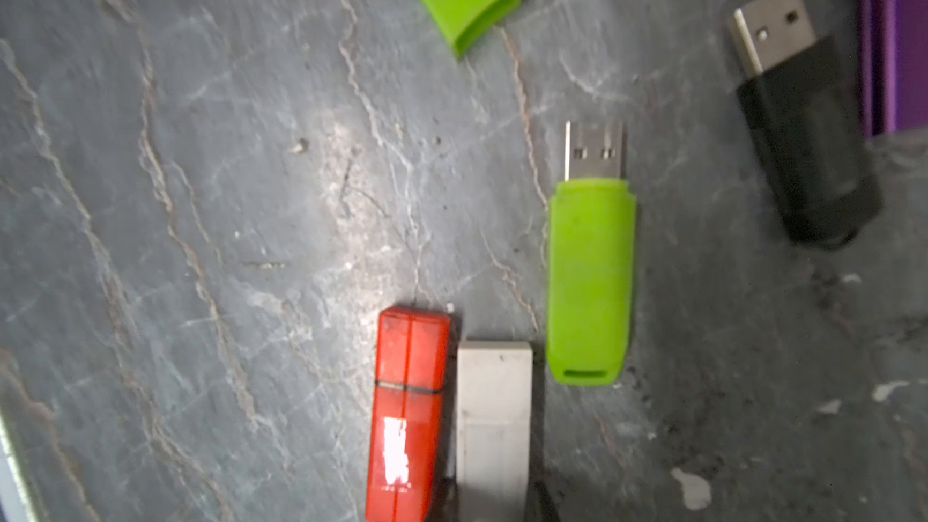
Question: Set the gripper width for the green usb drive @ 594,201: how wide is it, in millimeters?
Answer: 18 millimeters

